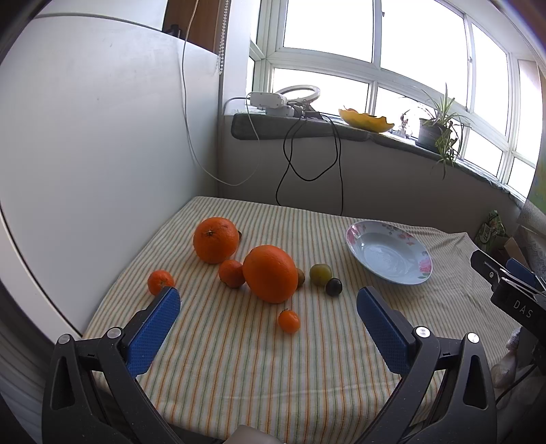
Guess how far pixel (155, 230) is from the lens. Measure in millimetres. ~370 millimetres.
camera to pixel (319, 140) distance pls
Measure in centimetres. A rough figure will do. ~57 centimetres.
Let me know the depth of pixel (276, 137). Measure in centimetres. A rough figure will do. ~58 centimetres.
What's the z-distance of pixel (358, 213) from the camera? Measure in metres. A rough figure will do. ~0.68 metres.
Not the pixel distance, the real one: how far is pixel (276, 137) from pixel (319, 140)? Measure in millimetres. ~128 millimetres.
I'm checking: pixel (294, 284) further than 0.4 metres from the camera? Nope.
